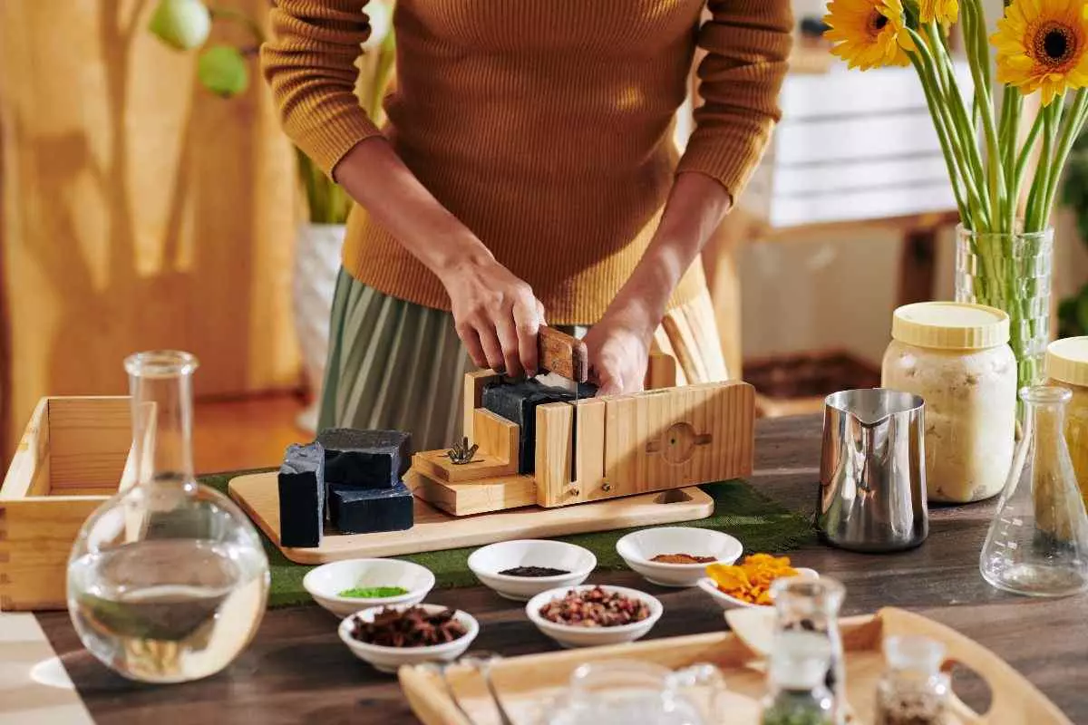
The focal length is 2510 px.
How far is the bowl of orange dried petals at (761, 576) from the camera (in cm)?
179.9
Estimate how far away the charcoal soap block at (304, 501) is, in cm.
186.2
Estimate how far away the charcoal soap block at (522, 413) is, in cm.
199.6
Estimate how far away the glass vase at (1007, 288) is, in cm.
206.4
